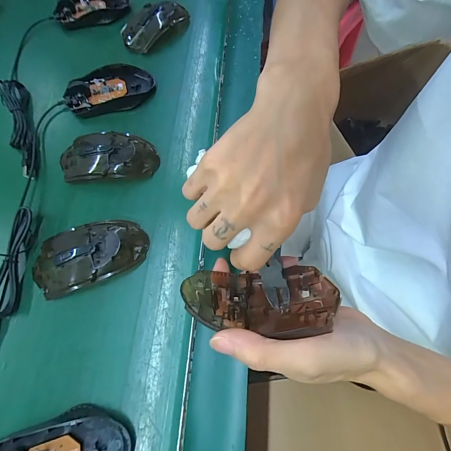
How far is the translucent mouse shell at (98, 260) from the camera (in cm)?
27.4
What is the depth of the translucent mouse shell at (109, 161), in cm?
31.8
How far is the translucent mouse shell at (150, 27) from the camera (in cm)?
40.9
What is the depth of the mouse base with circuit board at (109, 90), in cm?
36.7
